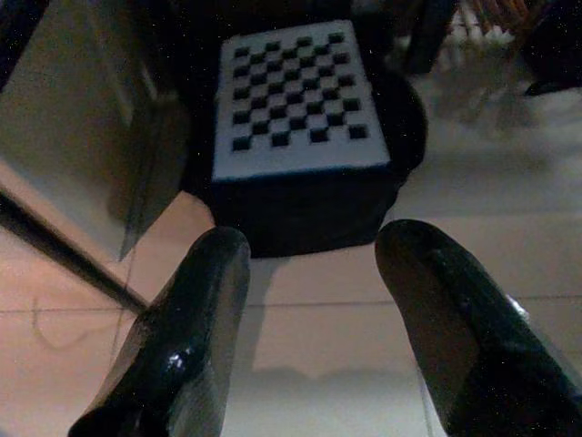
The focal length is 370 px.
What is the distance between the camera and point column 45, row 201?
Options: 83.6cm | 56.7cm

56.7cm

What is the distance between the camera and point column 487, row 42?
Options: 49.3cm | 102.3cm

102.3cm

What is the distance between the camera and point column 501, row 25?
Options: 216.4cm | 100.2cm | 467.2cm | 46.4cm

100.2cm

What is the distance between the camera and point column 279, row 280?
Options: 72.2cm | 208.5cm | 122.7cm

72.2cm

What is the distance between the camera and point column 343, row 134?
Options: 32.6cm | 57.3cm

57.3cm

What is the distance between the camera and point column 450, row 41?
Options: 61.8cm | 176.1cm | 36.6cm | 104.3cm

104.3cm

